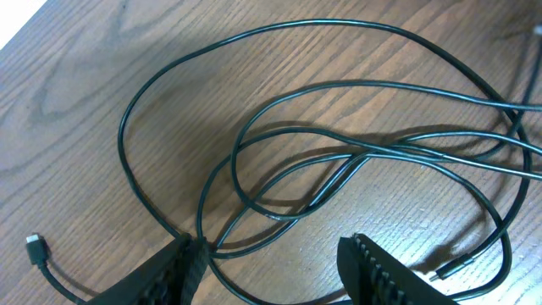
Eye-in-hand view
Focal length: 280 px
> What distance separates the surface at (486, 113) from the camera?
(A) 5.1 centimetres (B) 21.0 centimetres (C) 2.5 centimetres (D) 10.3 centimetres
(B)
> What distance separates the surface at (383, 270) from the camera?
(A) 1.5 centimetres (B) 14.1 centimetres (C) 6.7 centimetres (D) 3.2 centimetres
(C)
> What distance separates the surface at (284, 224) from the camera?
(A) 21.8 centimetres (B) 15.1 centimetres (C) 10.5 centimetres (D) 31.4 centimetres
(A)
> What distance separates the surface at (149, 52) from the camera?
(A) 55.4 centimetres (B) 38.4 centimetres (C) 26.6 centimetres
(C)
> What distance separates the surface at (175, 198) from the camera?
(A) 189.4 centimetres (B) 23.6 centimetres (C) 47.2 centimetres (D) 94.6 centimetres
(B)
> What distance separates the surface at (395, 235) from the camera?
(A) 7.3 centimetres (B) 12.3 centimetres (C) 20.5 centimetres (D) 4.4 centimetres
(C)
